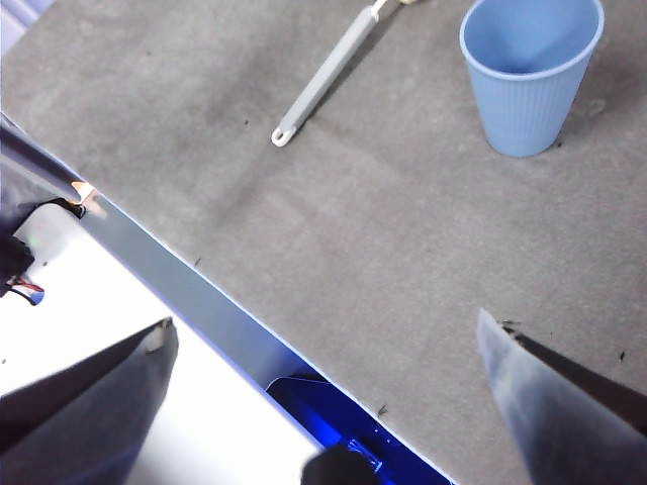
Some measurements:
Input: Where do I need to move, side to side and up and down, to be pointing at the brush at [326, 77]?
Output: Left: 5 millimeters; up: 60 millimeters.
Input: How far should I advance the hand so its fingertips are level with the brush at [326, 77]?
Output: 359 millimeters.
